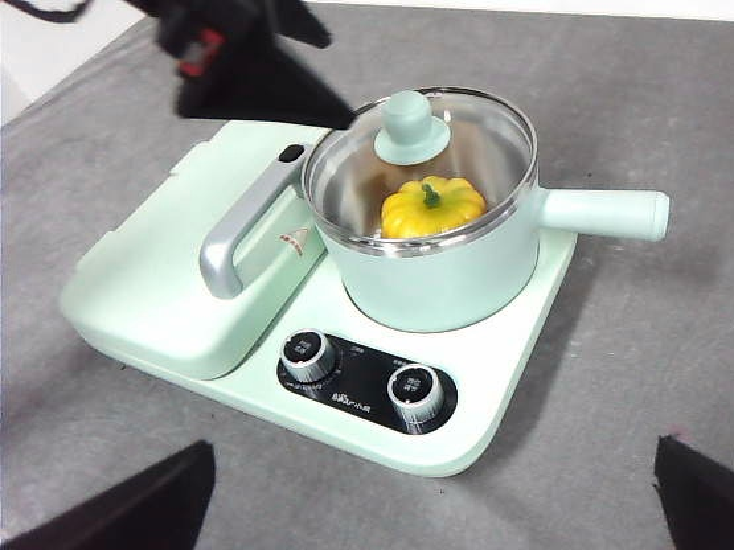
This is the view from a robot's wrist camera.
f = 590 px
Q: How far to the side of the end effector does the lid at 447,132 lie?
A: Measured left/right from the fingertips, the lid at 447,132 sits 0.9 cm to the right.
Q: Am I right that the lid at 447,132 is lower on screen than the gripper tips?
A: No.
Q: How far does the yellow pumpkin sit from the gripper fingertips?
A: The yellow pumpkin sits 31.8 cm from the gripper's fingertips.
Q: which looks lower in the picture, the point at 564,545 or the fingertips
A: The point at 564,545 is lower in the picture.
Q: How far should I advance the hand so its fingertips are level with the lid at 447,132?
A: For the fingertips to be even with the lid at 447,132, the arm must advance 29.1 cm.
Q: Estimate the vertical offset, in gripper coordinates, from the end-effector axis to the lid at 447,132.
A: The up/down offset of the lid at 447,132 from the tool axis, in the gripper frame, is 4.3 cm up.
